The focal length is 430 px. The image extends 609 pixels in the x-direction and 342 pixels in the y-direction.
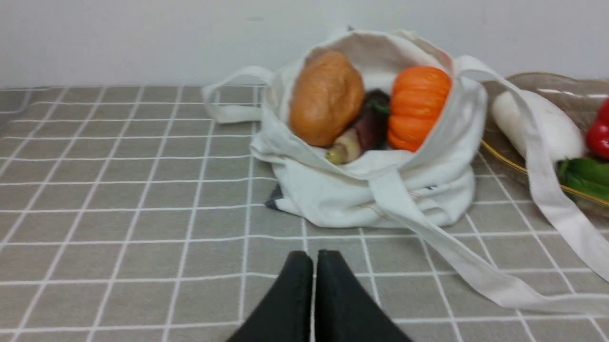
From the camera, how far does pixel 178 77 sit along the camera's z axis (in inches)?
22.31

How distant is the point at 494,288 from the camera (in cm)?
29.6

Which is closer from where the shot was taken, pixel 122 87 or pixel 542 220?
pixel 542 220

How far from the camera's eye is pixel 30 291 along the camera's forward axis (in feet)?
0.991

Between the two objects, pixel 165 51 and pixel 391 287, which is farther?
pixel 165 51

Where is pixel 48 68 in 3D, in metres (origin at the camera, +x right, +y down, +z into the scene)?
(-0.327, -0.137, 0.548)

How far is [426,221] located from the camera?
0.285m

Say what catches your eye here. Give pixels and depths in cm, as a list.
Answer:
- radish (558, 129): 40.0 cm
- bag (361, 199): 33.7 cm

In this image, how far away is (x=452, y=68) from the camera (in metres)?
0.368

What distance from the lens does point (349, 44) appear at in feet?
1.376

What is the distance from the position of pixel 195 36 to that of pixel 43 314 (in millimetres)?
365

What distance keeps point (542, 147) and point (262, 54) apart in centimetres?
35.2

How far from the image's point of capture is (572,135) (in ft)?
1.308

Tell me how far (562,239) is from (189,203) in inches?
12.36

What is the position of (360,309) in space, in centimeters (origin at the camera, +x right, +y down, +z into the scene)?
(1.1, 2.6, 8.4)

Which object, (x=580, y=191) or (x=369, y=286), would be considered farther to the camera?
(x=580, y=191)

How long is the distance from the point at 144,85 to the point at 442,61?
379 millimetres

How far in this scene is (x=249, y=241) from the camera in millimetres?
345
